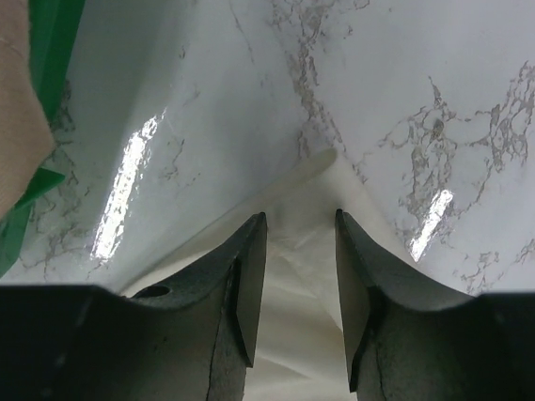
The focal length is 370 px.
If the image were rotated 180 degrees, which side would the green crate seen at x=54, y=7 be on, left or right?
Right.
If you swept your gaze across the photo from one side edge to the other, which edge, left or right, should you start from to reach the green crate seen at x=54, y=7 as late as possible?
Right.
